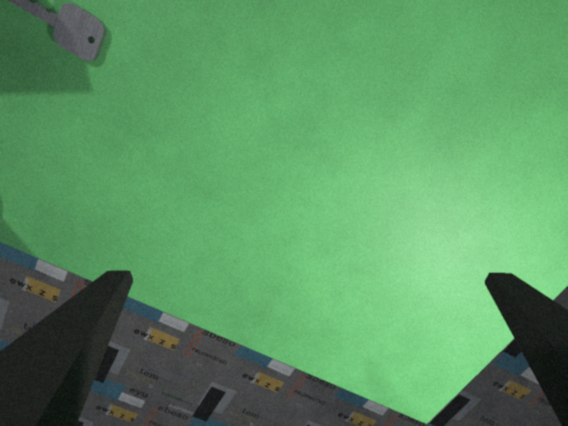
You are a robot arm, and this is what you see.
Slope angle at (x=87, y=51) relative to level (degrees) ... 0 degrees
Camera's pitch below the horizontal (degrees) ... 69 degrees
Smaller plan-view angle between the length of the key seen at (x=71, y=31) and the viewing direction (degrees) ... 60 degrees
